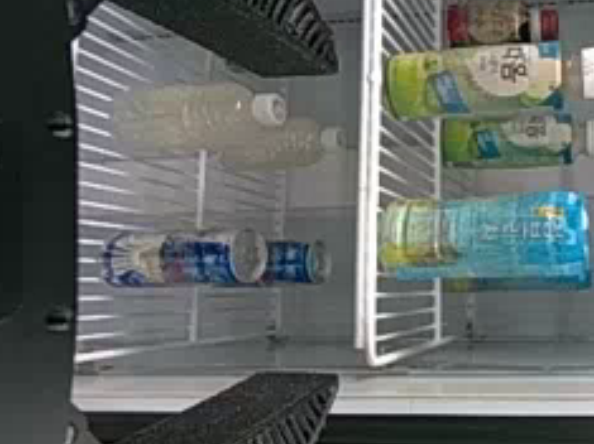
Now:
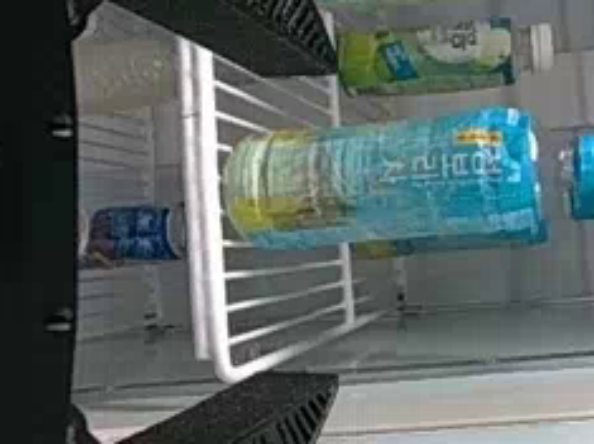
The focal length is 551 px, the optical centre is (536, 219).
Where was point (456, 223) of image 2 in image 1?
[529, 268]
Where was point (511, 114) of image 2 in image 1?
[571, 197]
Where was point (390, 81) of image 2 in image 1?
[478, 159]
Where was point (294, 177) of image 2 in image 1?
[425, 232]
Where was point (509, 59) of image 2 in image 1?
[569, 146]
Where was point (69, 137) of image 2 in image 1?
on the gripper
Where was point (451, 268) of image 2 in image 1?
[510, 305]
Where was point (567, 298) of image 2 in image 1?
out of view
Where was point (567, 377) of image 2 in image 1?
out of view
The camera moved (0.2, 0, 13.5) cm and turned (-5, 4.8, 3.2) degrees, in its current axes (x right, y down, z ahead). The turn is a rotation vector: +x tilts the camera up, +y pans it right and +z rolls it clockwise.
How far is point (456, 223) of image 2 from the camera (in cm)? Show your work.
Same point in image 1: (529, 268)
Lens distortion: small
Corrected for the turn = (529, 268) rotated by (5, -4.8, -3.2) degrees = (484, 221)
Disparity in x = 484 − 456 = 28 px
Pixels from centre = 484 − 536 = -52 px
Depth = (focal length × move right − pixels from centre × move ahead) ÷ disparity = (551 × 0.2 − (-52) × 13.5) ÷ 28 = (110.2 − (-702)) ÷ 28 = 812.2 ÷ 28 = 29.0 cm
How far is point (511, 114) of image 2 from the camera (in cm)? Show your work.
Same point in image 1: (571, 197)
Lens distortion: small
Corrected for the turn = (571, 197) rotated by (5, -4.8, -3.2) degrees = (522, 148)
Disparity in y = 148 − 114 = 34 px
Pixels from centre = 148 − 219 = -71 px
Depth = (focal length × move down − pixels from centre × move ahead) ÷ disparity = (551 × 0 − (-71) × 13.5) ÷ 34 = (0 − (-958.5)) ÷ 34 = 958.5 ÷ 34 = 28.2 cm
